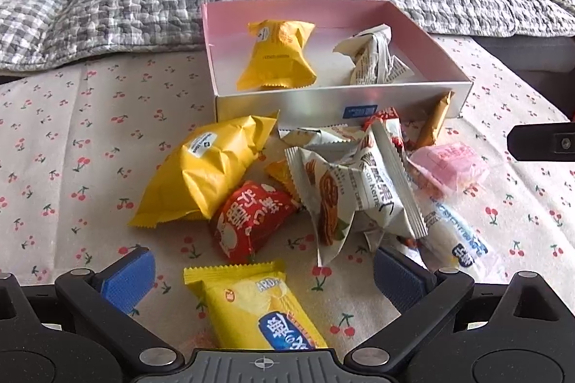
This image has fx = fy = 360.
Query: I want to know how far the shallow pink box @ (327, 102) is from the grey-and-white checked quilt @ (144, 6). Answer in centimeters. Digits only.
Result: 29.7
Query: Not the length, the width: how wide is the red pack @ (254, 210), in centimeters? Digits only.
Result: 3.5
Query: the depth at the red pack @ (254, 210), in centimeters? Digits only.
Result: 22.0
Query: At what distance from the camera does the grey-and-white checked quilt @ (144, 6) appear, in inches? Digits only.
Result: 16.9
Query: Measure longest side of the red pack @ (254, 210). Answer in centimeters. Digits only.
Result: 5.4
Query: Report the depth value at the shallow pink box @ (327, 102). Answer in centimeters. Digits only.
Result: 29.5
